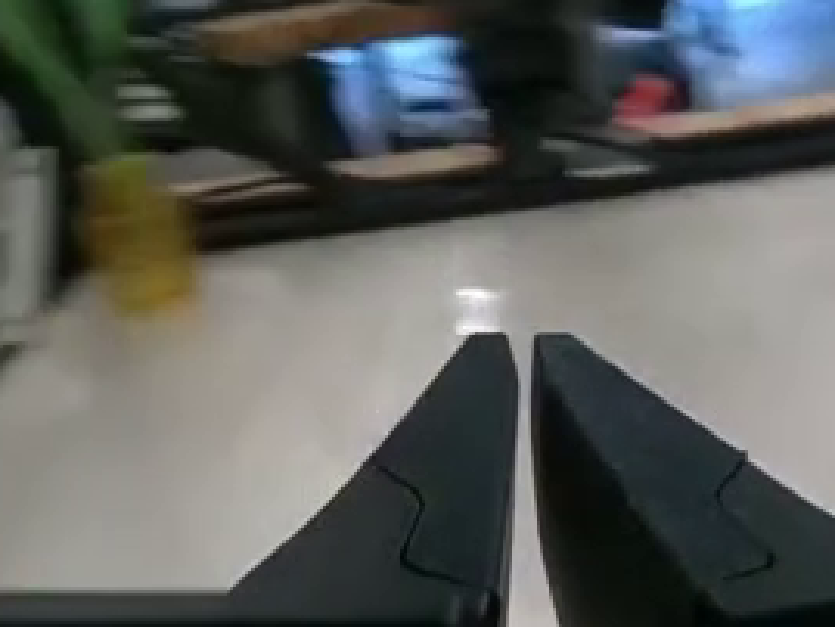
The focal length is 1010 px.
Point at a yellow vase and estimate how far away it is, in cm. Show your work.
Location: (135, 234)
Edges: (117, 158), (156, 312)
Span in the image = √((156 - 117)² + (312 - 158)²) = 159 px
True span ≈ 11.0 cm
Depth = focal length × true span / span in the image = 1010 × 11.0 / 159 = 69.9 cm
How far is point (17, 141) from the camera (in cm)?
74.9
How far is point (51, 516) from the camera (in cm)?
53.4
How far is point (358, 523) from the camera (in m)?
0.065
